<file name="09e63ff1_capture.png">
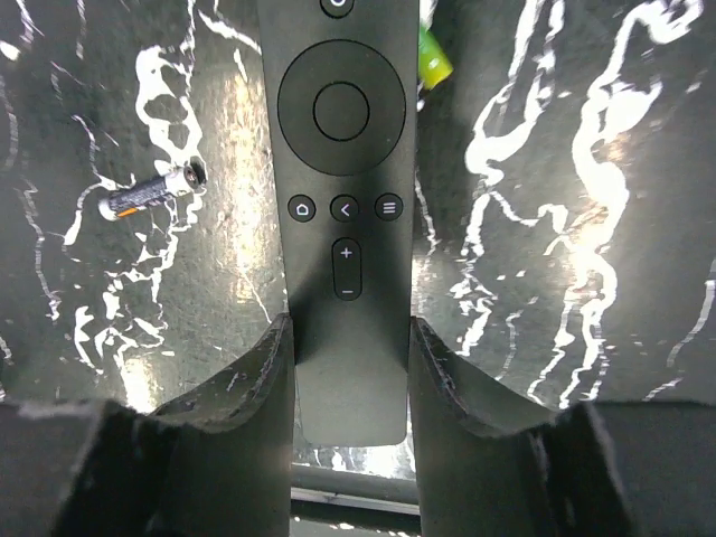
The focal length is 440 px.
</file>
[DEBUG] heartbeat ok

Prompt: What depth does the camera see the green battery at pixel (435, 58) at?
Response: 14.8cm.

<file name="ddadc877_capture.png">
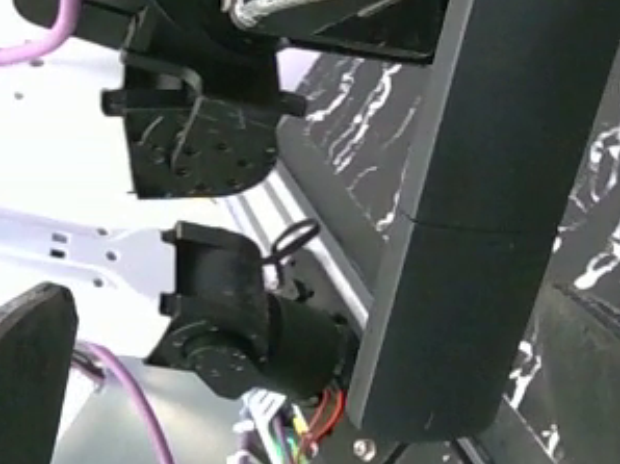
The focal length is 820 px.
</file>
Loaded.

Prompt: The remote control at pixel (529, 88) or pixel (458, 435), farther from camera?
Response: Pixel (458, 435).

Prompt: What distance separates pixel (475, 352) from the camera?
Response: 18.7cm.

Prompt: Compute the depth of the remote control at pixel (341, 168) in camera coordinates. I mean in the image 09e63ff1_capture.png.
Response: 11.3cm.

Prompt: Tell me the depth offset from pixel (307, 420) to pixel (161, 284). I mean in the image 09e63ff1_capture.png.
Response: 5.2cm.

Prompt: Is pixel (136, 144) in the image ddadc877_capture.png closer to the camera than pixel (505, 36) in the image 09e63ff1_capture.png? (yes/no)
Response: No.

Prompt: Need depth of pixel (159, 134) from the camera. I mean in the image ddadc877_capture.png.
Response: 33.8cm.

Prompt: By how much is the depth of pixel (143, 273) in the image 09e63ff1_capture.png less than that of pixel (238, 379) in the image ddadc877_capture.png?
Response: 30.0cm.

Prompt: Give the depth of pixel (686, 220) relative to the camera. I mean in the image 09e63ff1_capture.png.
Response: 17.2cm.

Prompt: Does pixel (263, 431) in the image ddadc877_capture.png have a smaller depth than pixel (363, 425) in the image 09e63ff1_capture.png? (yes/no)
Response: No.

